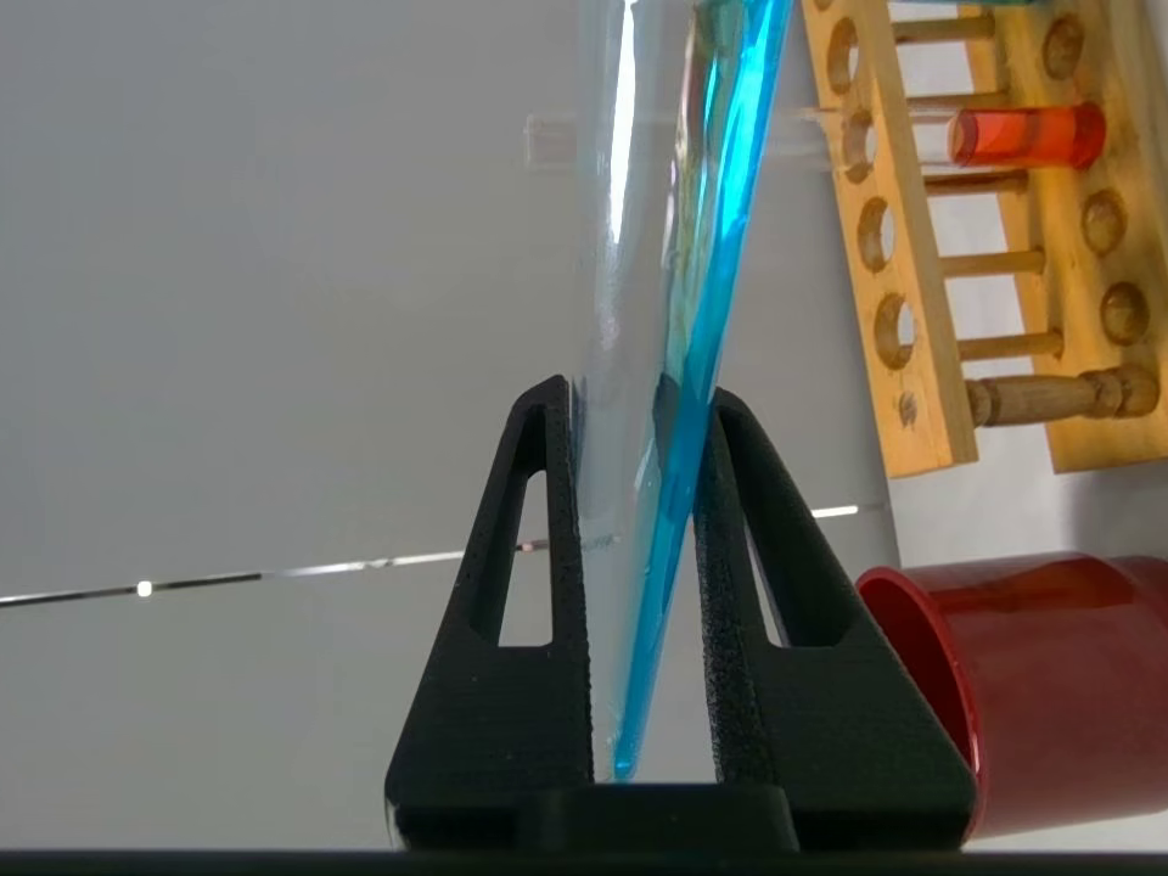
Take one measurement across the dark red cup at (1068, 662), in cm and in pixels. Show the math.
Real size ≈ 7.4 cm
Edges: (1052, 555), (1092, 820)
Size in pixels = √((1092 - 1052)² + (820 - 555)²) = 268 px
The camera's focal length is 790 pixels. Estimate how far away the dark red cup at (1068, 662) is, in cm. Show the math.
Depth = focal length × real size / size in pixels = 790 × 7.4 / 268 = 21.8 cm
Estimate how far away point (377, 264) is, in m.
0.45
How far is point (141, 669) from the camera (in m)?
0.42
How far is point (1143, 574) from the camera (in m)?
0.23
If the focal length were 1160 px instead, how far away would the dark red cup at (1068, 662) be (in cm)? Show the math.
Depth = focal length × real size / size in pixels = 1160 × 7.4 / 268 = 32.0 cm
